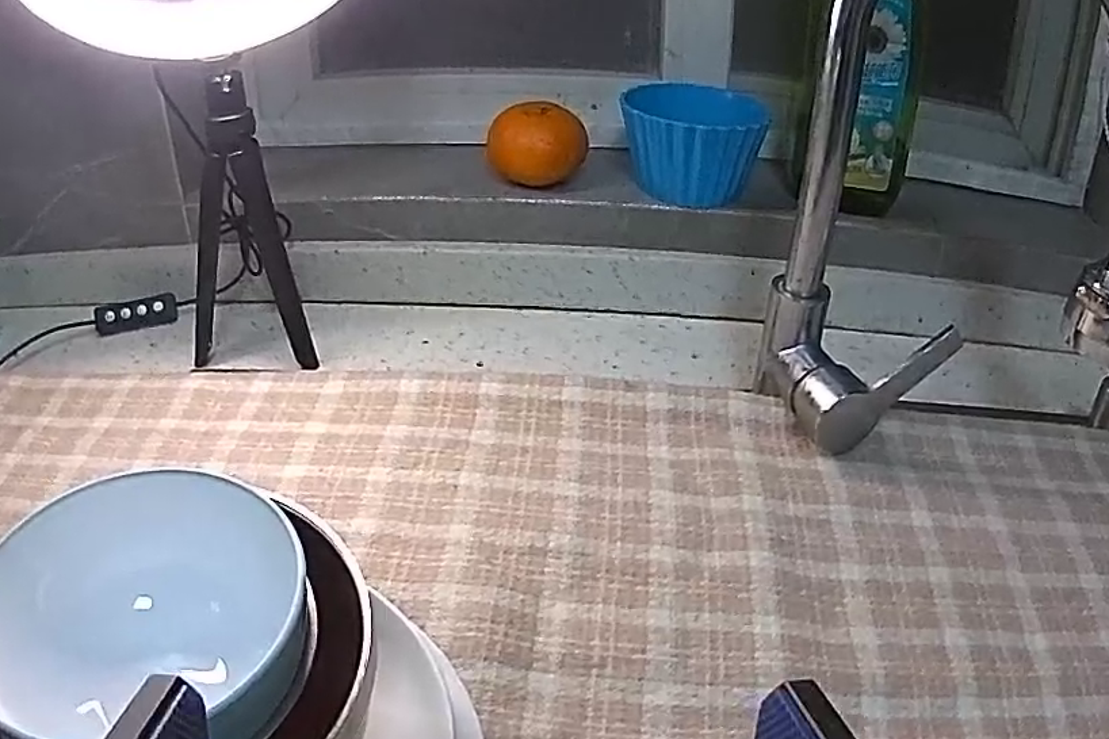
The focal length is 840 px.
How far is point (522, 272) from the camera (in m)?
0.61
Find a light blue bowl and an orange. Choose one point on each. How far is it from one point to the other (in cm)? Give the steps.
Light blue bowl: pixel (132, 577), depth ≈ 25.1 cm
Orange: pixel (538, 144), depth ≈ 56.6 cm
Gap in the image plane ≈ 30.5 cm
Depth gap = 56.6 − 25.1 = 31.5 cm
Straight-line distance = √(gap in the image plane² + depth gap²) = √(30.5² + 31.5²) = 43.8 cm
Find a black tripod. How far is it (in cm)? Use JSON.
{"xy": [229, 125], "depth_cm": 48.2}
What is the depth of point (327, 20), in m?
0.63
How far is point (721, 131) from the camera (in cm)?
51.9
